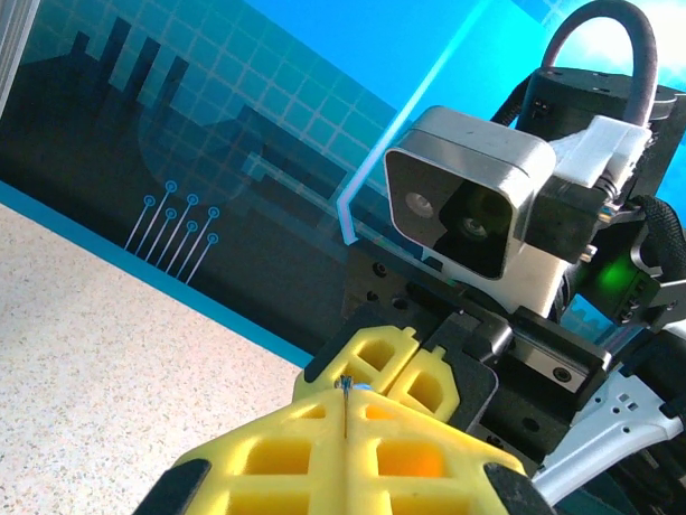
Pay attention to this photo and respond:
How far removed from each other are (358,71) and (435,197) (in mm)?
518

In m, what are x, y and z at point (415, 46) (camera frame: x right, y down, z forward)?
(0.096, -0.280, 0.573)

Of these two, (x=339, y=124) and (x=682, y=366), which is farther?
(x=339, y=124)

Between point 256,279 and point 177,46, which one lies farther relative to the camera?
point 256,279

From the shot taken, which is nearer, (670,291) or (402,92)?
(670,291)

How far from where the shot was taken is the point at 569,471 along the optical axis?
41.0 cm

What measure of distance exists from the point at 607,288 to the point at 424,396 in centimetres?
15.1

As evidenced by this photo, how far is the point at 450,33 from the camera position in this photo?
0.57 meters

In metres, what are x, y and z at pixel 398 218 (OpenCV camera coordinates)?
(0.019, -0.013, 0.148)

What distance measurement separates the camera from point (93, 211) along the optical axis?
67.5 centimetres

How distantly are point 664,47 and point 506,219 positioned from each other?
0.65 meters

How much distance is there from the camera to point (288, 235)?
2.242 ft

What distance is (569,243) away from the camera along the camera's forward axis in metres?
0.12

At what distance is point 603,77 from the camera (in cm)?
18.8

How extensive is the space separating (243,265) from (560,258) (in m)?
0.62

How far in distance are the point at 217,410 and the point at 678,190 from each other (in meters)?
0.72

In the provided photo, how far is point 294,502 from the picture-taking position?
0.06m

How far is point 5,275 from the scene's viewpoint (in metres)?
0.51

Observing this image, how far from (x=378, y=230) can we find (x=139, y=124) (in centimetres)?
38.4

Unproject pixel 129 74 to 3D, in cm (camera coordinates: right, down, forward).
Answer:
(-29.6, -25.4, 59.5)

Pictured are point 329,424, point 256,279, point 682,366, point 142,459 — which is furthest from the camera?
point 256,279

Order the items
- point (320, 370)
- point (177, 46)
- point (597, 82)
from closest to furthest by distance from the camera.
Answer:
point (320, 370) → point (597, 82) → point (177, 46)

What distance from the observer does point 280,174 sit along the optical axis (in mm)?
645
